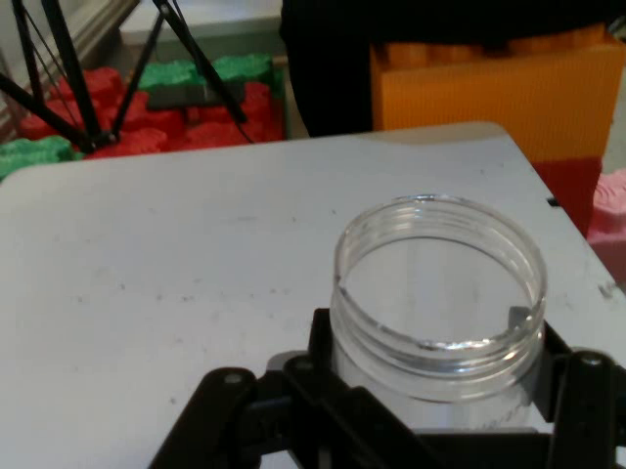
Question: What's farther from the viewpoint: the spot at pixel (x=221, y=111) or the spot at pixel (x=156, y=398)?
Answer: the spot at pixel (x=221, y=111)

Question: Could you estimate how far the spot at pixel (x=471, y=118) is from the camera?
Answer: 772 millimetres

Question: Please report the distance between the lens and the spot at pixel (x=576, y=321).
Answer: 436 millimetres

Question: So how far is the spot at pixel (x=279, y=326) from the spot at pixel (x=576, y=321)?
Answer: 220 millimetres

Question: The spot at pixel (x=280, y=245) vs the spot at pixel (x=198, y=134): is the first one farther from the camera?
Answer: no

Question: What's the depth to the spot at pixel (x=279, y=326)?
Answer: 461 millimetres

